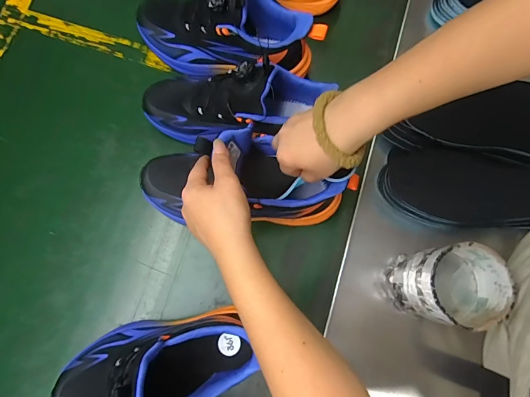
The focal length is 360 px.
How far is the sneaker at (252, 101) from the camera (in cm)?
46.4
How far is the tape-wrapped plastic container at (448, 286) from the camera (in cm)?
39.5
